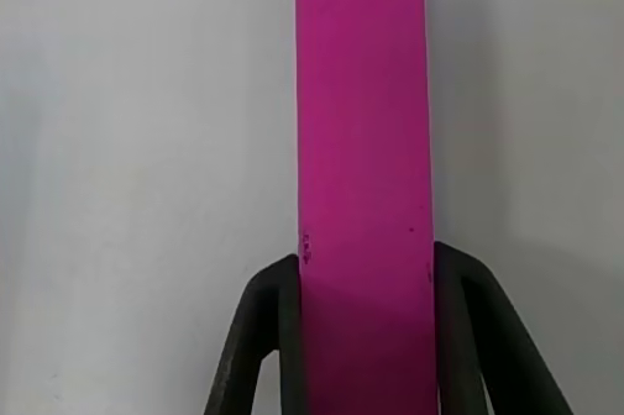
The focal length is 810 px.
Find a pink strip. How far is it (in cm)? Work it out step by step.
Position in the image: (366, 105)
Edge pixels: (299, 268), (434, 260)
Apparent span = √((434 − 299)² + (268 − 260)²) = 135 px
Physical span ≈ 2.0 cm
Distance = focal length × physical span / apparent span = 810 × 2.0 / 135 = 12.0 cm
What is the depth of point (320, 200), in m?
0.12
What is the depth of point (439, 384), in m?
0.12
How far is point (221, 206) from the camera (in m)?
0.14
